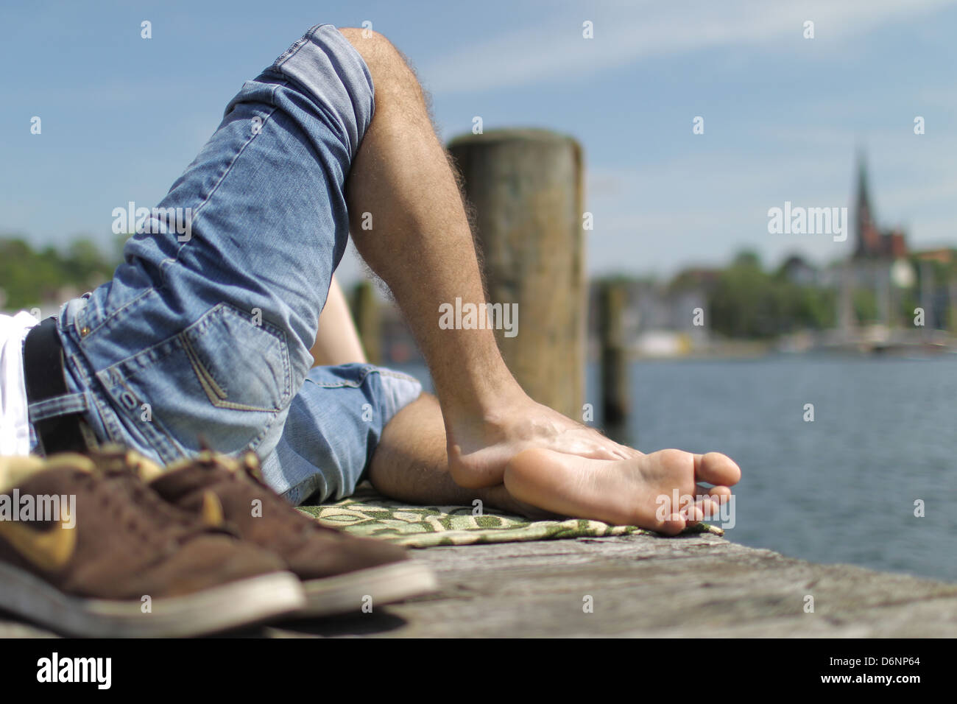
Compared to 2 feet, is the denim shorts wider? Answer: no
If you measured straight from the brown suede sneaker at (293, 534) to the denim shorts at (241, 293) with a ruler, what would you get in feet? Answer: 1.0 feet
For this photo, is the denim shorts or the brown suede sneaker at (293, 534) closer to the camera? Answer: the brown suede sneaker
